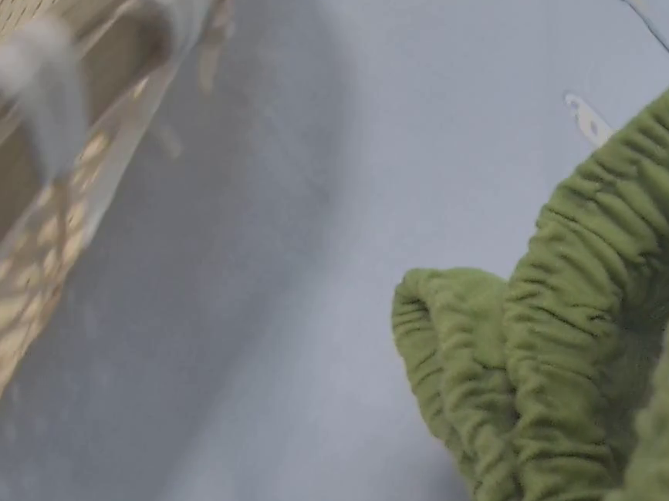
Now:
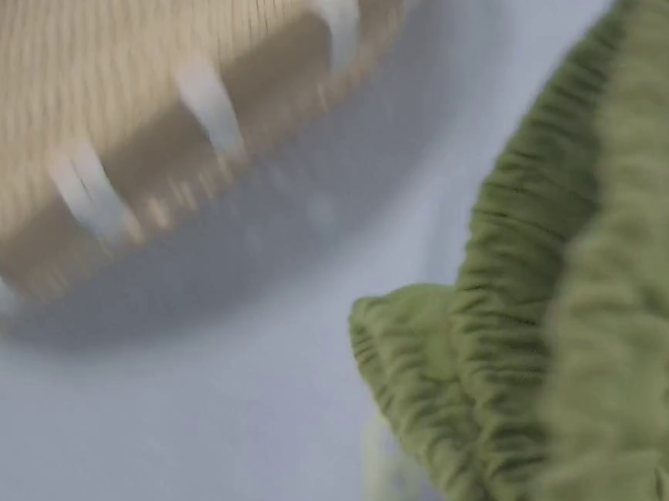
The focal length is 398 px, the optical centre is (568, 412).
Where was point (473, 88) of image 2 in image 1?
[278, 327]
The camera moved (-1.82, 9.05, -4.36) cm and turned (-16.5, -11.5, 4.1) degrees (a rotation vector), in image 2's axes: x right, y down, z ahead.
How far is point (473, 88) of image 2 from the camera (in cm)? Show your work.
Match in image 1: (278, 327)
Lens distortion: too large to triangulate
Estimated depth ≈ 13.2 cm
